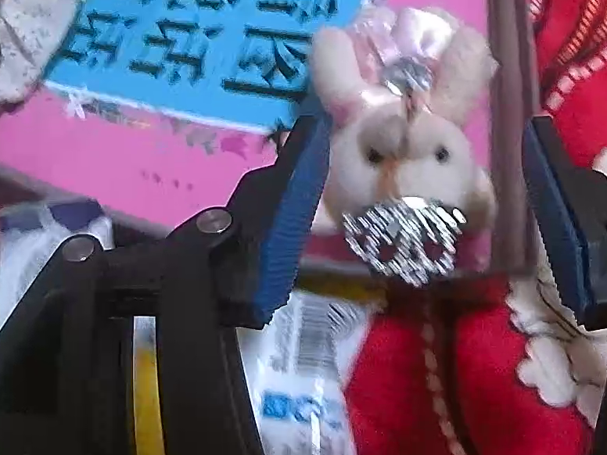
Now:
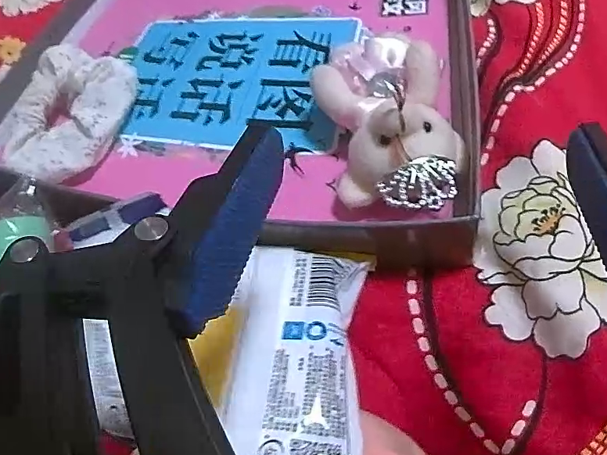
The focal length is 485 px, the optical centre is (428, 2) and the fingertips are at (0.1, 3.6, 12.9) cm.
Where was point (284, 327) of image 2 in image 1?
[264, 400]
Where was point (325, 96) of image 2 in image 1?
[327, 68]
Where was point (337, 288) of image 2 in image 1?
[334, 343]
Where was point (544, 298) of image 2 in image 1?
[595, 360]
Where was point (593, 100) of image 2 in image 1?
out of view
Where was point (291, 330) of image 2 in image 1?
[273, 405]
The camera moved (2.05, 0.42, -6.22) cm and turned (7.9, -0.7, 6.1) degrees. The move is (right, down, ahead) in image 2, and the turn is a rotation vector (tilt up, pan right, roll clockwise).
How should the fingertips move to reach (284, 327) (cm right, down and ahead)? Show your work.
Match in image 1: (264, 400)
Lens distortion: too large to triangulate
Estimated depth ~ 13.5 cm
Right of the camera ~ -5.0 cm
Down from the camera ~ 11.3 cm
From the fingertips = (right, down, depth) - fingertips = (-5.0, 11.3, 13.5) - (0.1, 3.6, 12.9) = (-5.1, 7.7, 0.6) cm
Would closing now pinch that exact spot? no
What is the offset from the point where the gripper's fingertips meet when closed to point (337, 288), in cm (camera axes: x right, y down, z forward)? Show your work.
Match in image 1: (334, 343)
Lens distortion: too large to triangulate
Estimated depth ~ 15.3 cm
Right of the camera ~ -3.3 cm
Down from the camera ~ 10.5 cm
From the fingertips = (right, down, depth) - fingertips = (-3.3, 10.5, 15.3) - (0.1, 3.6, 12.9) = (-3.4, 6.9, 2.4) cm
Would closing now pinch that exact spot? no
